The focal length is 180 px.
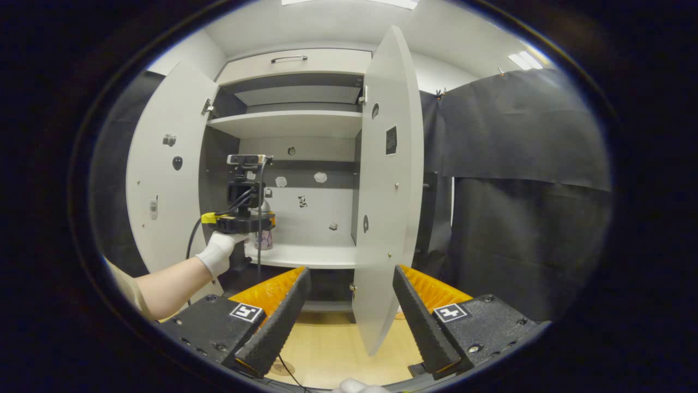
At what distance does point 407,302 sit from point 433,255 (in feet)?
3.71

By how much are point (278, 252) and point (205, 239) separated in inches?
9.80

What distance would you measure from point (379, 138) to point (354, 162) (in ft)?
1.16

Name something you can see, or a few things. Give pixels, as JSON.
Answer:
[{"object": "white ceiling", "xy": [327, 24]}, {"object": "floor", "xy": [327, 349]}]

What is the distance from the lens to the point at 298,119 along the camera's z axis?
0.42 m

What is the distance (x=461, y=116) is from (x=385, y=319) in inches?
43.98

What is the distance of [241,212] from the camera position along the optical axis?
0.33m

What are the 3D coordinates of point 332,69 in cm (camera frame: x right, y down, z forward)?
(-4.9, -42.4, 36.1)

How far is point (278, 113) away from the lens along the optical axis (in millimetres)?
381

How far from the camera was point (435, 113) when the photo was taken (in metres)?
0.91

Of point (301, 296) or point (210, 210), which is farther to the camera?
point (210, 210)

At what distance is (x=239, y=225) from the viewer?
0.991ft

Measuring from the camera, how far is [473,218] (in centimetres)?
73.8

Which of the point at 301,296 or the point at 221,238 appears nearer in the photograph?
the point at 301,296

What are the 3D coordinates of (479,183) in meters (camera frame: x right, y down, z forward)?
(0.654, -0.098, 0.703)

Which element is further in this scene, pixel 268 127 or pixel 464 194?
pixel 464 194

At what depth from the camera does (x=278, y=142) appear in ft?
1.92

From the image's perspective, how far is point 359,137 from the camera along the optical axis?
1.751 ft
